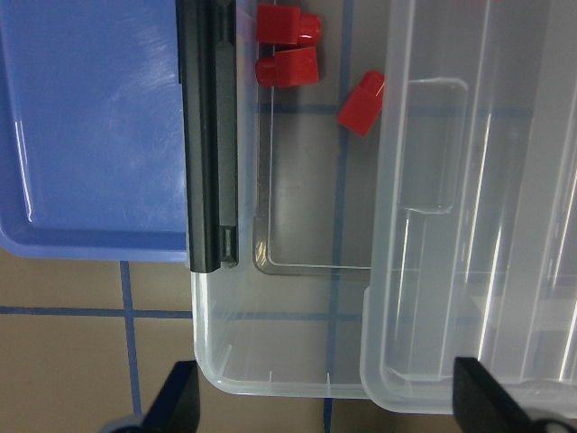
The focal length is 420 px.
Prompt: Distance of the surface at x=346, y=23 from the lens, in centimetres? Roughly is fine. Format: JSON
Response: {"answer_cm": 40}

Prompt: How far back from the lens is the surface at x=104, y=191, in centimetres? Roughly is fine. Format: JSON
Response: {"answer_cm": 44}

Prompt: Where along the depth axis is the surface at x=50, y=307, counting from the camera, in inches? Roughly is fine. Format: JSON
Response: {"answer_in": 19}

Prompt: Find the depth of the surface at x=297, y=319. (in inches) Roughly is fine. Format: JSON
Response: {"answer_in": 19}

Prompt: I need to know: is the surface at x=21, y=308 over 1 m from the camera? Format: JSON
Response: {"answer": false}

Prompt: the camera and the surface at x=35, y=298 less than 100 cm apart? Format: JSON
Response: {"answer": true}

